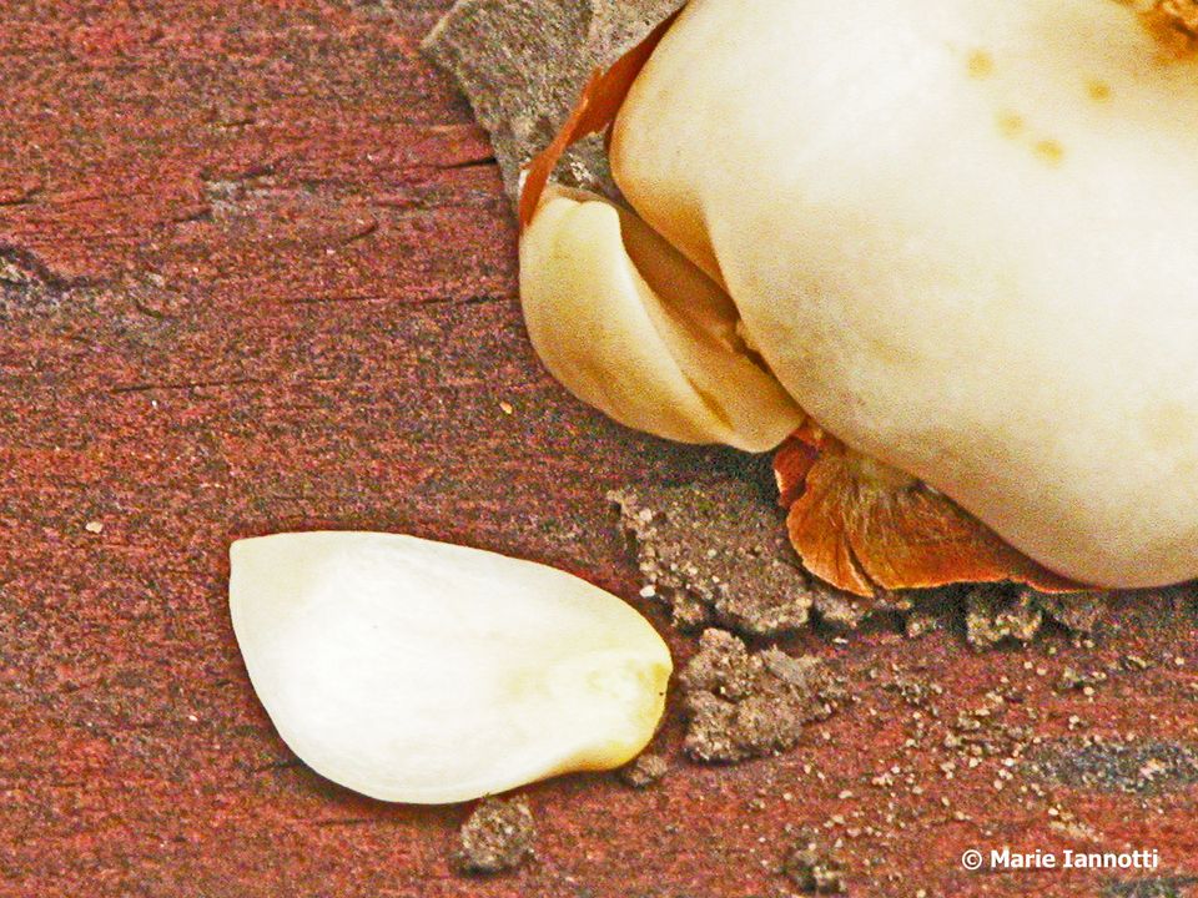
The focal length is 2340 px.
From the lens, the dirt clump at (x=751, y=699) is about 0.15m away.
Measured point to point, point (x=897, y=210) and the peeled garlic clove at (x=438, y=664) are 0.04m apart.
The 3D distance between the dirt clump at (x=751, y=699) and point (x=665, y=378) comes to 0.02m.
